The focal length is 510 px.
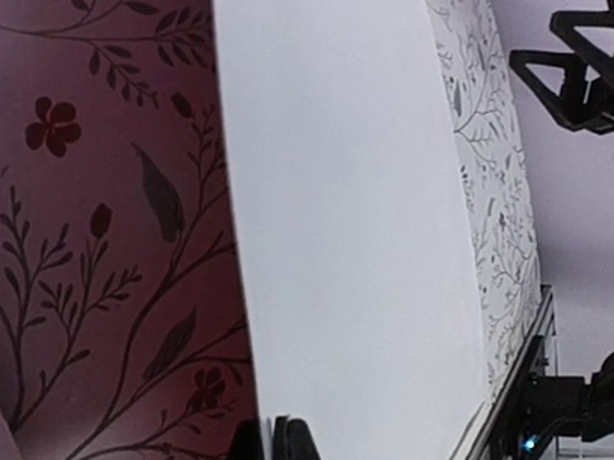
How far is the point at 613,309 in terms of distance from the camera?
60.4 centimetres

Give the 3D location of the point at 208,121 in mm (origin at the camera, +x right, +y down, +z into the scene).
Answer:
(-33, -37, 170)

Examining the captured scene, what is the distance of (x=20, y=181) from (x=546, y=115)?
591mm

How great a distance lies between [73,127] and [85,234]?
0.030 metres

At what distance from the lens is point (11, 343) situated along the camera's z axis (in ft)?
0.364

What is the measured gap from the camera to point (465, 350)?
347 millimetres

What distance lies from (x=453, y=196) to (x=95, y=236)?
0.262 meters

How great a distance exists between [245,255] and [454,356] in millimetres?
217

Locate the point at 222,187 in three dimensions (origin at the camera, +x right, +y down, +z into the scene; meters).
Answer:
(-0.029, -0.014, 0.175)

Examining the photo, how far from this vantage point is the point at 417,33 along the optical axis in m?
0.322

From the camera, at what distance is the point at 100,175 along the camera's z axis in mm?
135

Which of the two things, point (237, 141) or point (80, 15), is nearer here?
point (80, 15)

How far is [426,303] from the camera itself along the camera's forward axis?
294mm

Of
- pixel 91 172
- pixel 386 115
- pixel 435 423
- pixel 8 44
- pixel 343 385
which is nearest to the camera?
pixel 8 44

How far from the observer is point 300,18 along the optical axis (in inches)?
8.22

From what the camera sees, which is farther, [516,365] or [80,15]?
[516,365]

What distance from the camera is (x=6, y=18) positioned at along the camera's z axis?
4.37 inches

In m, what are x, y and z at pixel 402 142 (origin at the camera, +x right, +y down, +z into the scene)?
(0.053, -0.048, 0.280)

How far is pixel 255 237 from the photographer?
0.173 m

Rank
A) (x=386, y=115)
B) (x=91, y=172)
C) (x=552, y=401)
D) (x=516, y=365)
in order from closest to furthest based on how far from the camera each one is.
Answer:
(x=91, y=172)
(x=386, y=115)
(x=552, y=401)
(x=516, y=365)

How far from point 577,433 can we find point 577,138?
0.337m

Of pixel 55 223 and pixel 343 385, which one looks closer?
pixel 55 223

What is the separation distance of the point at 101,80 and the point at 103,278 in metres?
0.057
